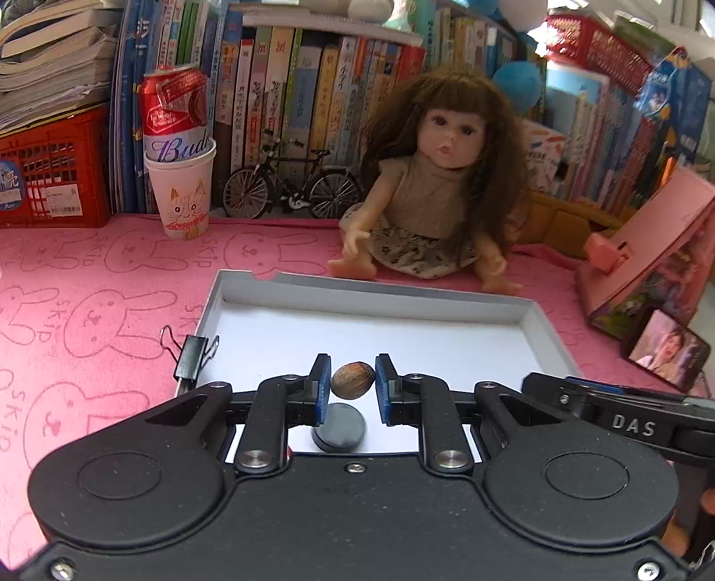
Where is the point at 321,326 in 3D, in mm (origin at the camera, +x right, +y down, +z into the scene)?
(-28, 37, 273)

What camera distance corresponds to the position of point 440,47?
1.165ft

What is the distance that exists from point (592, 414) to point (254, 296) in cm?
25.1

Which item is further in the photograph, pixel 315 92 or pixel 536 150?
pixel 536 150

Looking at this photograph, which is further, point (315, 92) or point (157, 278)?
point (315, 92)

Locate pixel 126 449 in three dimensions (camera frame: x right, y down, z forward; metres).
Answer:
(-0.049, 0.036, 0.052)

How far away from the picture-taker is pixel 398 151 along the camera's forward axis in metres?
0.331

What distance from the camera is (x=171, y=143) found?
25.6cm

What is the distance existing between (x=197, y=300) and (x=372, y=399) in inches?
6.73

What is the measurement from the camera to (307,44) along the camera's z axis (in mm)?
317

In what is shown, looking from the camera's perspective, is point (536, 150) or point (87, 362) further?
point (536, 150)

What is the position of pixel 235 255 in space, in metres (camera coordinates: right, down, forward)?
(-0.126, -0.028, 0.333)

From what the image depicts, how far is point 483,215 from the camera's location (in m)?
0.338

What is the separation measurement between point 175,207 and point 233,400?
0.281 m

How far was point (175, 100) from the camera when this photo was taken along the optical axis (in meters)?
0.233

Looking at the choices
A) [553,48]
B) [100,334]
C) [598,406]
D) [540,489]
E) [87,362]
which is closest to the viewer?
[540,489]

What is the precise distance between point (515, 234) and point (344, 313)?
0.871ft

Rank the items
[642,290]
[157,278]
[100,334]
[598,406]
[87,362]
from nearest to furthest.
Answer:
[598,406]
[87,362]
[100,334]
[157,278]
[642,290]

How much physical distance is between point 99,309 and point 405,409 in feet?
0.902

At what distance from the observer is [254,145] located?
14.47 inches

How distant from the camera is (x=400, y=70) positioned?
0.338 meters

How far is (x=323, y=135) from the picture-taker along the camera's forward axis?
38.7 centimetres

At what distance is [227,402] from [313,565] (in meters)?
0.062
